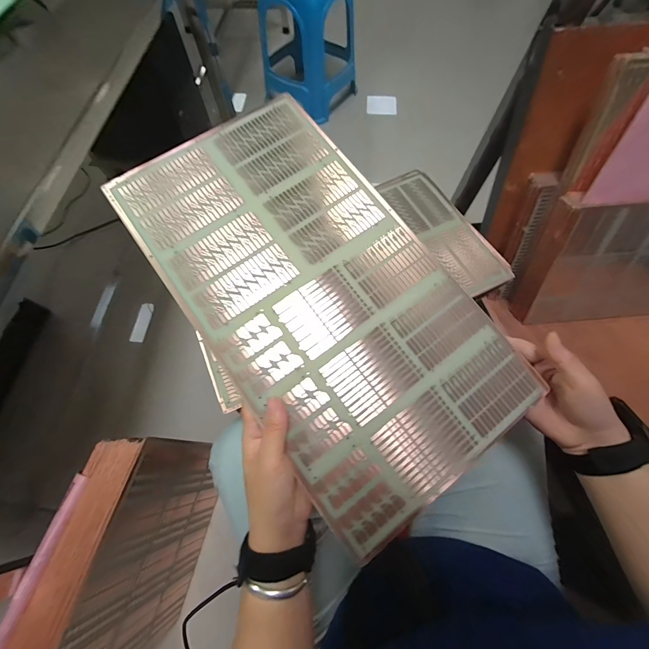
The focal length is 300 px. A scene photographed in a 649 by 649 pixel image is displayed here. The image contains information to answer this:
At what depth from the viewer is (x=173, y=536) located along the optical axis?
61.4 cm

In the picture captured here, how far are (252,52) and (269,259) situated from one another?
6.575ft

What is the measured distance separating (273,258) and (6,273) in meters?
0.367

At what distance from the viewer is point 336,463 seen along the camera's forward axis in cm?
27.3

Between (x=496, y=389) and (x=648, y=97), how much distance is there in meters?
0.496

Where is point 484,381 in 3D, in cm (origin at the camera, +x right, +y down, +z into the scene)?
(16.0, 5.7, 30.0)

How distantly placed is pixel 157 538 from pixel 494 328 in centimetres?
67.9

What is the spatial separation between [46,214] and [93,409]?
0.747 meters

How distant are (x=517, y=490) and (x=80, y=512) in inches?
23.88

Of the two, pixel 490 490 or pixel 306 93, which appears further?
pixel 306 93

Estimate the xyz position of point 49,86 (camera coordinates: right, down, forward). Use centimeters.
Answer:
(-42.3, -36.7, 46.0)

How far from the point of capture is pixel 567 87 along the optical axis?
0.456 m

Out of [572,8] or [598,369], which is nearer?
[572,8]

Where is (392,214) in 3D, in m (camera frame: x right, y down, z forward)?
(0.077, -0.125, 0.340)

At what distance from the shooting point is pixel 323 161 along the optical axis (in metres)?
0.352

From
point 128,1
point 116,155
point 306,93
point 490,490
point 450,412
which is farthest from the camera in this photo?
point 306,93

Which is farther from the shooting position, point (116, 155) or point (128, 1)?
point (116, 155)

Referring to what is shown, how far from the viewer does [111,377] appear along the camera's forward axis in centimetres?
91.9

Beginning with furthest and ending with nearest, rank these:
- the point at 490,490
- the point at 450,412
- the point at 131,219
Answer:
the point at 490,490 → the point at 131,219 → the point at 450,412

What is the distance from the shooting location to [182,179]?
1.107 ft

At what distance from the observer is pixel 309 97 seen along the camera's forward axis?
4.249 feet

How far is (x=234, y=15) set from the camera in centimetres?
156.3

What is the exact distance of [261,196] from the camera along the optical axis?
0.336 m
